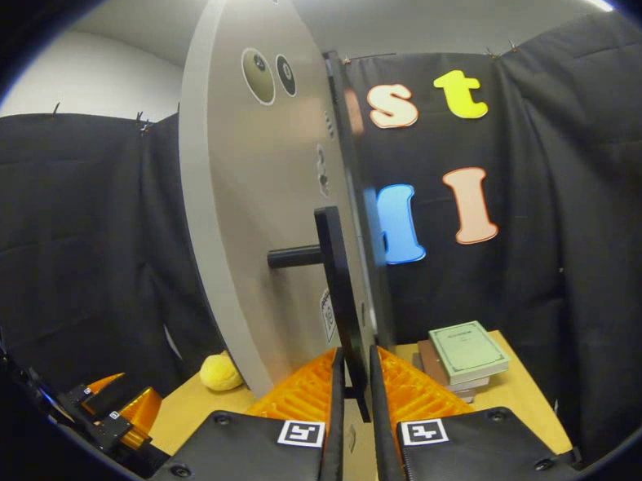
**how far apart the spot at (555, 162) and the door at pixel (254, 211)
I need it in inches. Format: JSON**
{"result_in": 36.9}

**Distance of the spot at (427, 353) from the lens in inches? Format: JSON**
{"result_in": 25.0}

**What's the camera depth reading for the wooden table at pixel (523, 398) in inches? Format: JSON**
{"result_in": 14.5}

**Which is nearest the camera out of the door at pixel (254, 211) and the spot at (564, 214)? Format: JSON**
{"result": "door at pixel (254, 211)"}

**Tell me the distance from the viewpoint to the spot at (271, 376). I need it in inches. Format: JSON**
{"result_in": 3.8}

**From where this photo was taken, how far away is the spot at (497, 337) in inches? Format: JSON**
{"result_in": 27.3}

